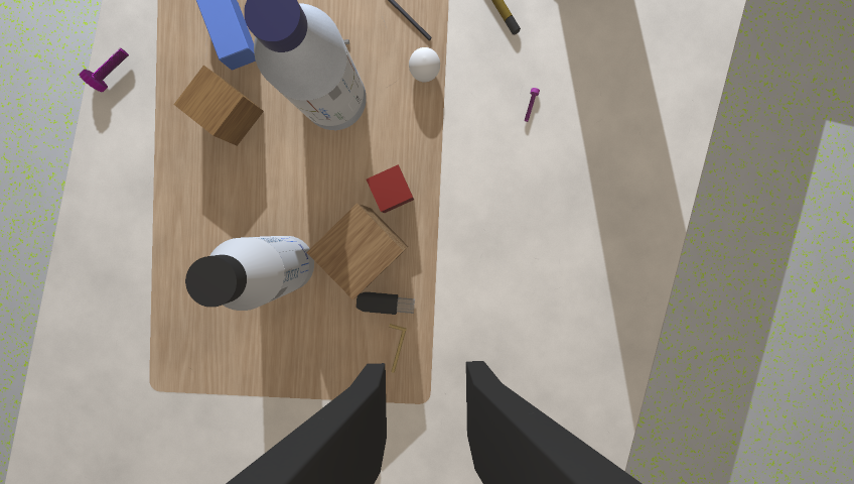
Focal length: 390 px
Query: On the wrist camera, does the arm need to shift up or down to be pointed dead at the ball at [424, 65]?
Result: up
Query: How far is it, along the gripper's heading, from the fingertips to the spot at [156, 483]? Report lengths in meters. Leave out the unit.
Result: 0.235
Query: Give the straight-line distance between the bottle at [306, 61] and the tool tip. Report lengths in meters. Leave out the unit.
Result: 0.205
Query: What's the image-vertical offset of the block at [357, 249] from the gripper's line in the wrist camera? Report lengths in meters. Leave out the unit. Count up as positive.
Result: 0.041
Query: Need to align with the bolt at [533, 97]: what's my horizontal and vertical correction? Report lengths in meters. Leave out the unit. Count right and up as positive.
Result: [0.094, 0.170]
